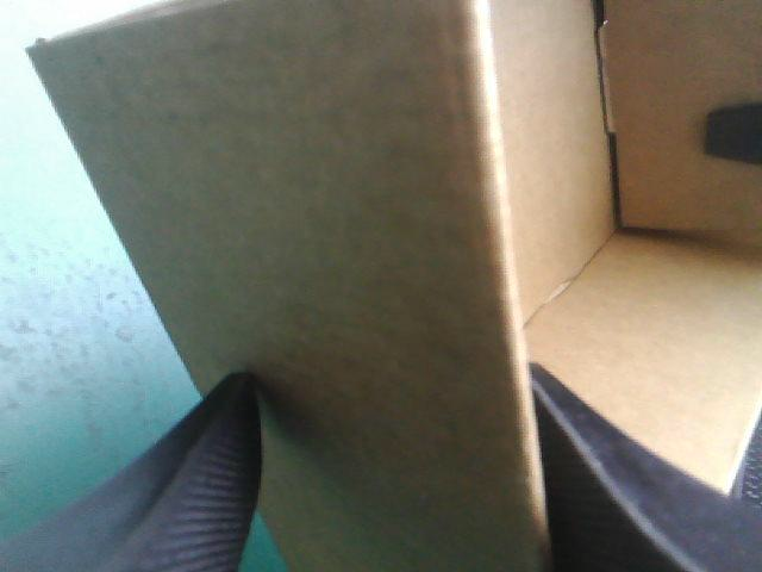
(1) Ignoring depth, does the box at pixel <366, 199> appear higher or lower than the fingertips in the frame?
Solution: higher
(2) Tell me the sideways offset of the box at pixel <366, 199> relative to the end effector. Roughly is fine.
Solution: 3 mm left
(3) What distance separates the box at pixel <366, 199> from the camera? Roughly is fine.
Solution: 72 mm
